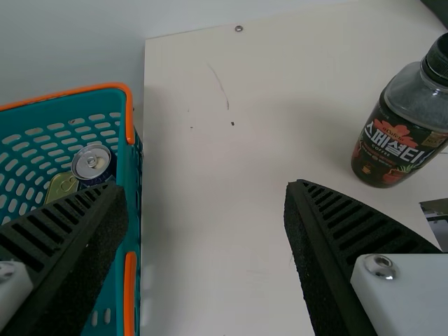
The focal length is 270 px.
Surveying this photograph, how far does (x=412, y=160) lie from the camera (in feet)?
0.797

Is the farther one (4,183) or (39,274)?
(4,183)

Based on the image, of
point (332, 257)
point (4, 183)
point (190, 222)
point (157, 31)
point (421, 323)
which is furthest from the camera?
point (157, 31)

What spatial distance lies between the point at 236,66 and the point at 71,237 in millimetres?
402

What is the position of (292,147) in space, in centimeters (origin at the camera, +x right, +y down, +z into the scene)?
(8.8, -2.1, 35.4)

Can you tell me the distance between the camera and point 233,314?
0.268 metres

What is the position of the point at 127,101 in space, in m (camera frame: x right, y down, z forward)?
(-0.120, -0.078, 0.338)

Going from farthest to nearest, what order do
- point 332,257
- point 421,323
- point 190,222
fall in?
point 190,222
point 332,257
point 421,323

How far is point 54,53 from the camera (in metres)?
0.498

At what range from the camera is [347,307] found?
0.063 meters

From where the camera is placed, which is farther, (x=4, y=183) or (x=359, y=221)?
(x=4, y=183)

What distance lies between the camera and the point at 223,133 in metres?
0.376

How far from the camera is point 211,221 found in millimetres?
317

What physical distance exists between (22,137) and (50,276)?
0.460m

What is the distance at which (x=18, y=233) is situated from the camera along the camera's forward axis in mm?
81

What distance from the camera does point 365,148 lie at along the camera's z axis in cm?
27.5

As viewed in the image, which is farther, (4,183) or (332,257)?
(4,183)

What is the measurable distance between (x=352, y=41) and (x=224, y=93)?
22.9cm

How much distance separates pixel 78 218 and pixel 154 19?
1.533 ft

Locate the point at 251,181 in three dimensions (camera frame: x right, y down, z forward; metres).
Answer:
(0.034, 0.022, 0.336)

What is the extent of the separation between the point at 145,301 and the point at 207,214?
0.363ft

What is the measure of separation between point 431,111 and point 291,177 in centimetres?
15.9

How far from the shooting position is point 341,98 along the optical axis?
1.262ft
